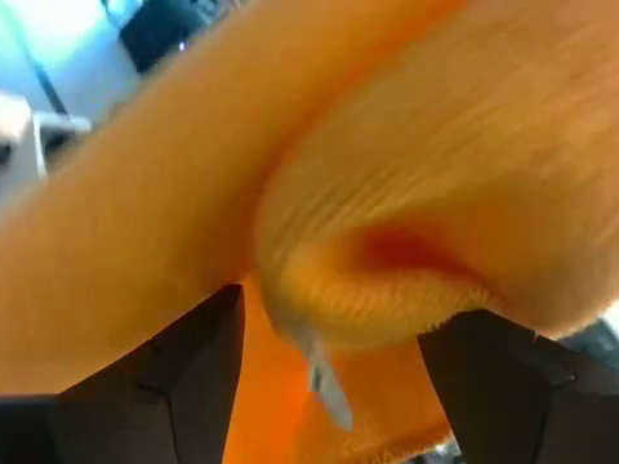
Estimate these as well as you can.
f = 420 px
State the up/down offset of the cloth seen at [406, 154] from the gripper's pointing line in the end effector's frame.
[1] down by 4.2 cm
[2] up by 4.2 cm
2
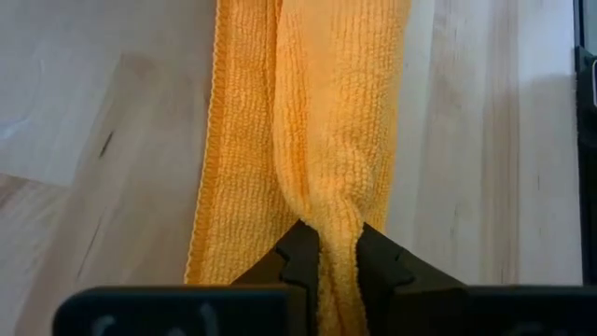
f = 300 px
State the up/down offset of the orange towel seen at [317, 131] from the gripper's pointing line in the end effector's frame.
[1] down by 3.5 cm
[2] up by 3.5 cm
2
